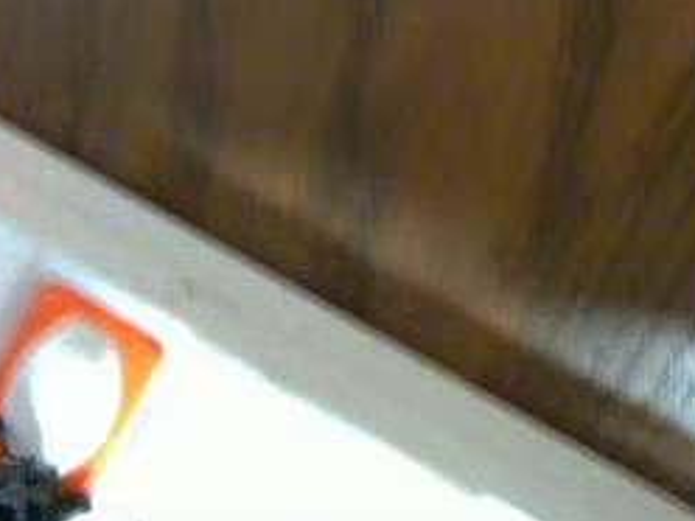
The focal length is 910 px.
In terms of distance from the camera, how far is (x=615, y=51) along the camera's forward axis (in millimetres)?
87

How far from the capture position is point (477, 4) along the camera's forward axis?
0.090m

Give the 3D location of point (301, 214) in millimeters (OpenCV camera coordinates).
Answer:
(-5, -6, 106)

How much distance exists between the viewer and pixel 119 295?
0.099 m

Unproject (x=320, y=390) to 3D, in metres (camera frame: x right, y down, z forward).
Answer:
(-0.002, 0.013, 0.097)

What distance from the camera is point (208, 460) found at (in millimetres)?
98

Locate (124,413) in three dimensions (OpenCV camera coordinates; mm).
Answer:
(-22, 15, 99)

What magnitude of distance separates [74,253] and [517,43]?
51 millimetres

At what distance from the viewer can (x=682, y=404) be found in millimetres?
100

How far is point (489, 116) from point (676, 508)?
5.0 cm

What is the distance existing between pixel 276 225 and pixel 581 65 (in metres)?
0.040

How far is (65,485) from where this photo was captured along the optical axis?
0.101 m

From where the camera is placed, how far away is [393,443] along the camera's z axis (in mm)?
95

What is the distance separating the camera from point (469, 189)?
9.8 centimetres

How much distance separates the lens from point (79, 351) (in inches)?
3.89

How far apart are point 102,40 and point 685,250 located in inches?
2.72

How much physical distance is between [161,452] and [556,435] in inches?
1.72
